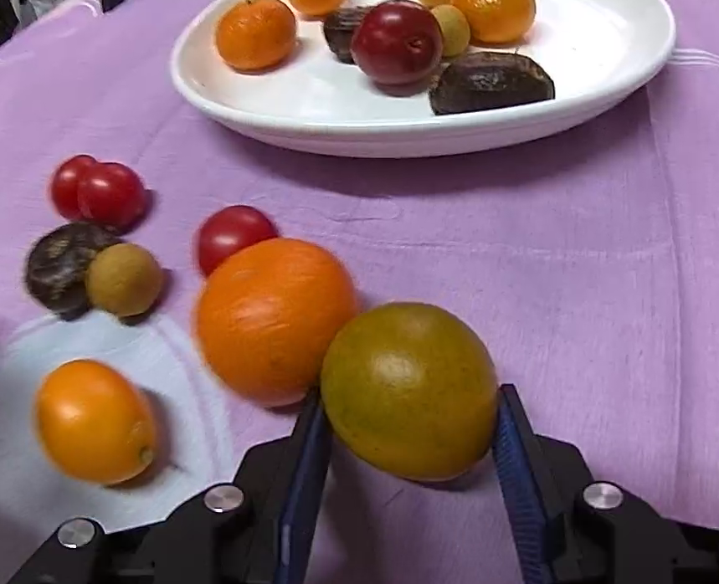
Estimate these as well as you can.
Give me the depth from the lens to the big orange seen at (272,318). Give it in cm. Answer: 11.7 centimeters
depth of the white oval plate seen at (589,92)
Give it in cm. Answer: 14.7 centimeters
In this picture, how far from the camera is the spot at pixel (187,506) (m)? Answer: 0.078 meters
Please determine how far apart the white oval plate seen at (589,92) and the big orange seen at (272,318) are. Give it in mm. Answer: 122 millimeters
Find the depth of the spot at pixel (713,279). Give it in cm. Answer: 13.3 centimeters
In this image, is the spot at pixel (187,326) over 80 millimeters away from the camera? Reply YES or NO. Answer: YES
